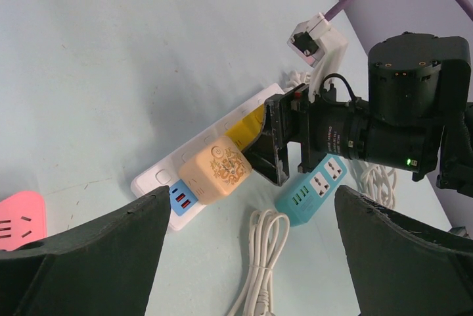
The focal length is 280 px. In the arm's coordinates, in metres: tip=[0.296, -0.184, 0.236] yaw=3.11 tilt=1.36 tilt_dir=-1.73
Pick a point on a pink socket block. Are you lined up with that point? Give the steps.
Pink socket block: pixel (10, 225)
Going straight down, the gripper lands at: (154, 249)
Error right in the picture ≈ -0.131 m
Error up in the picture ≈ 0.007 m
Picture right, in the arm's axes = (cos(yaw), sin(yaw)) = (cos(3.11), sin(3.11)) = (-1.000, 0.032)
Picture up, in the arm's axes = (-sin(yaw), cos(yaw)) = (-0.032, -1.000)
Move = error right × picture right + error up × picture up = -0.131 × (-1.000, 0.032) + 0.007 × (-0.032, -1.000) = (0.131, -0.011) m
Goal = tip + move = (0.296, -0.184) + (0.131, -0.011) = (0.427, -0.195) m
Distance to move = √(0.131² + (-0.011)²) = 0.131 m
Lined up (within 0.02 m)? 0.131 ≥ 0.02, so no
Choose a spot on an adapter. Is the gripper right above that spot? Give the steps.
Adapter: pixel (302, 199)
Going straight down, the gripper lands at: (154, 249)
Error right in the picture ≈ 0.203 m
Error up in the picture ≈ 0.086 m
Picture right, in the arm's axes = (cos(yaw), sin(yaw)) = (cos(3.11), sin(3.11)) = (-1.000, 0.032)
Picture up, in the arm's axes = (-sin(yaw), cos(yaw)) = (-0.032, -1.000)
Move = error right × picture right + error up × picture up = 0.203 × (-1.000, 0.032) + 0.086 × (-0.032, -1.000) = (-0.206, -0.080) m
Goal = tip + move = (0.296, -0.184) + (-0.206, -0.080) = (0.090, -0.264) m
Distance to move = √((-0.206)² + (-0.080)²) = 0.221 m
Lined up (within 0.02 m)? 0.221 ≥ 0.02, so no
